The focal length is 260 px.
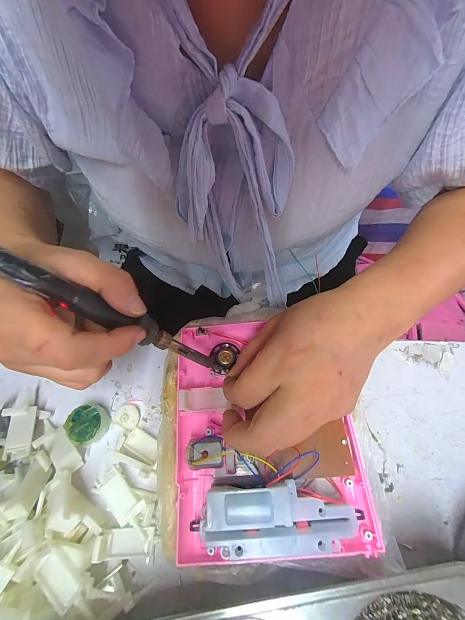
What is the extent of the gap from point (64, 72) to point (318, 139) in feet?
0.527

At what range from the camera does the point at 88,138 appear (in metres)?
0.180

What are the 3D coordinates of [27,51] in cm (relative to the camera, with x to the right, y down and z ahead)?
(-12.3, -15.5, 15.5)

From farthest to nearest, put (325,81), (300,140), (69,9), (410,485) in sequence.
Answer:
(410,485), (300,140), (325,81), (69,9)

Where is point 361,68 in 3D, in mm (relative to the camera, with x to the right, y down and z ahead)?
(75, -140, 151)

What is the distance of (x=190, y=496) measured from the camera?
0.611 ft

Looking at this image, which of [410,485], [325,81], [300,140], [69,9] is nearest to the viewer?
[69,9]

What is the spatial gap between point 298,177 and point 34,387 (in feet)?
1.022

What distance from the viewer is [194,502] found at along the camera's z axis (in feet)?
0.606

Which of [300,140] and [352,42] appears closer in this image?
[352,42]

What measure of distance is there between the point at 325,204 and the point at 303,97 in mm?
76

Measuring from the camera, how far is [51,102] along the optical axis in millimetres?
174

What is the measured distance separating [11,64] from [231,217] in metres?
0.159

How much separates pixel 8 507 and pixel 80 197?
631 mm

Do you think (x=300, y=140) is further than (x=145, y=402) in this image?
No

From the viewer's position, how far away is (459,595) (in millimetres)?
148

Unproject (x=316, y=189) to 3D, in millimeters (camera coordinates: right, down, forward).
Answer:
(66, -94, 201)

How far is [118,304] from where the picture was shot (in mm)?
159

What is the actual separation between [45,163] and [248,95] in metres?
0.215

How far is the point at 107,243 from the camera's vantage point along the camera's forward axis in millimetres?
672

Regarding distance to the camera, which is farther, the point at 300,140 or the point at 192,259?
the point at 192,259

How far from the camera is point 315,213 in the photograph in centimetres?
21.7

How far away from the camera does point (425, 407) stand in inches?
9.21
